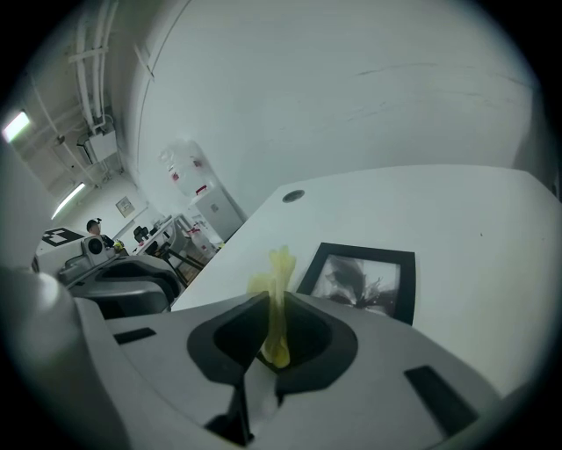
pixel of the small round grommet - (292, 195)
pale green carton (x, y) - No pale green carton in this image.
